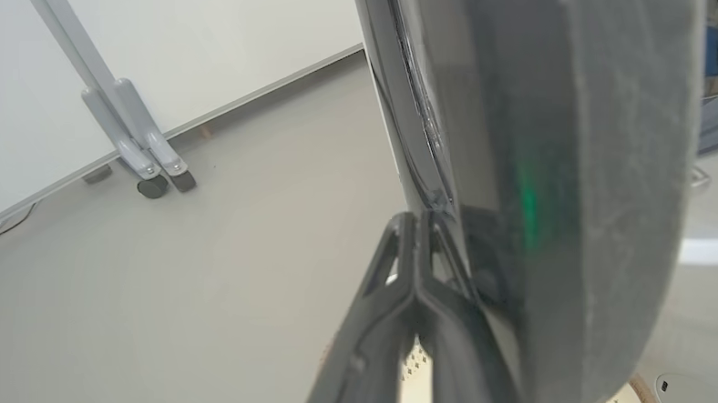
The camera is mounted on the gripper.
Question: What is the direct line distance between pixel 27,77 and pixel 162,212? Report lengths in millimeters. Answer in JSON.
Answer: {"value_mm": 386}

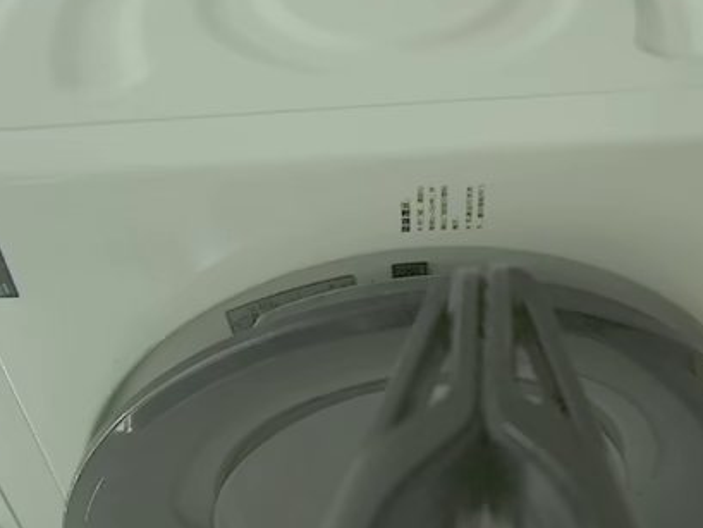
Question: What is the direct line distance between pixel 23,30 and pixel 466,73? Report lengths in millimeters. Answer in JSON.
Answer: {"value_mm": 272}

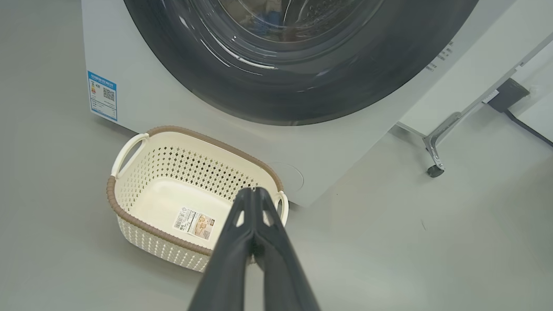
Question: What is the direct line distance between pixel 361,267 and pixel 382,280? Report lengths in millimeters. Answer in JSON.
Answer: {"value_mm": 63}

